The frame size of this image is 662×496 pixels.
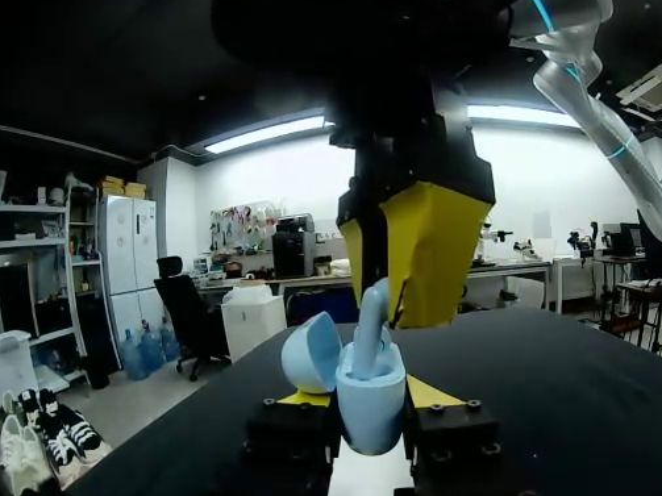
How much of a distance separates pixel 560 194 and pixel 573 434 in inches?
141.23

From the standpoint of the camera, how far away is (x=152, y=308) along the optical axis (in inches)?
112.05

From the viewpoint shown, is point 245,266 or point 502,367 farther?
point 245,266

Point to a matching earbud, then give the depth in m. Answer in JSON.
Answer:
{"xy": [367, 332], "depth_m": 0.094}

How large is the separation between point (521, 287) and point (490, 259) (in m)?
0.775

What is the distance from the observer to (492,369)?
0.310m

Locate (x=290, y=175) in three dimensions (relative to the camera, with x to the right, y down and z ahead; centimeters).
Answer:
(-53.1, -91.4, 342.2)

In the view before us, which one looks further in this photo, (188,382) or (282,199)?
(282,199)

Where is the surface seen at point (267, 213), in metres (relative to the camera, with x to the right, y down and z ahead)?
(-0.799, -0.434, 3.424)

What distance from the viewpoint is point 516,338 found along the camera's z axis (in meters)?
0.401

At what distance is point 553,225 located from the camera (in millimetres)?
2507

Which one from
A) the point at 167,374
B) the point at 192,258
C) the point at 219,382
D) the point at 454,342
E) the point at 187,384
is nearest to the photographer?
the point at 219,382

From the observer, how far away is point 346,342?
0.537m

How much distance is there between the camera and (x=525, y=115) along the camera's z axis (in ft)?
7.705

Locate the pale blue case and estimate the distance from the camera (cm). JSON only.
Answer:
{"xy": [370, 412], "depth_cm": 8.1}

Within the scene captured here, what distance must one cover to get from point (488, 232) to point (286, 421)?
2.966m

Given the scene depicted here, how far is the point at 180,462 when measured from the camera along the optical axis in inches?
7.04

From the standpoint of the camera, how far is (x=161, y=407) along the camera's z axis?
1.570 meters

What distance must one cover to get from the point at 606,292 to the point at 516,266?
3.582 feet
